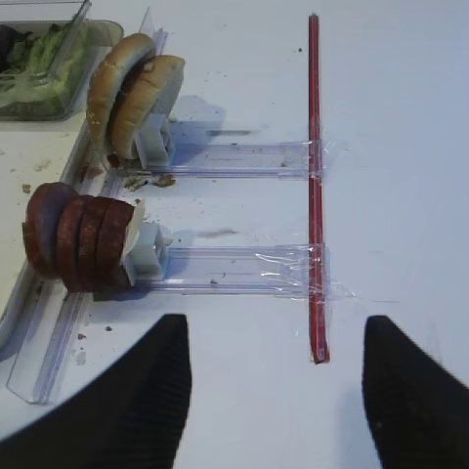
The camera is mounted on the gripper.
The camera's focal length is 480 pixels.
1. fingers to the white pusher block seen at [143, 247] how far
I need it in cm.
approx 20.5 centimetres
